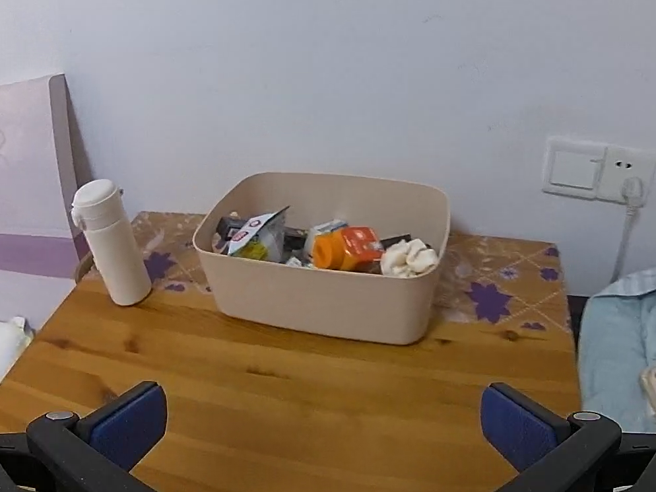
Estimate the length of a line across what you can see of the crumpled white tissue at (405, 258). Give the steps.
Physical span: about 6.8 cm
Edges: (380, 263), (436, 254)
Span in the image = sqrt((436 - 380)^2 + (263 - 254)^2) = 57 px
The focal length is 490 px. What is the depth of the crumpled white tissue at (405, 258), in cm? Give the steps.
Depth = focal length * physical span / span in the image = 490 * 6.8 / 57 = 58.5 cm
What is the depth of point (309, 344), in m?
0.56
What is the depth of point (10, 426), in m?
0.47
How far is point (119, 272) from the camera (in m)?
0.60
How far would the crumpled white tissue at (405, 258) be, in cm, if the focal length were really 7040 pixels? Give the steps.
Depth = focal length * physical span / span in the image = 7040 * 6.8 / 57 = 839.9 cm
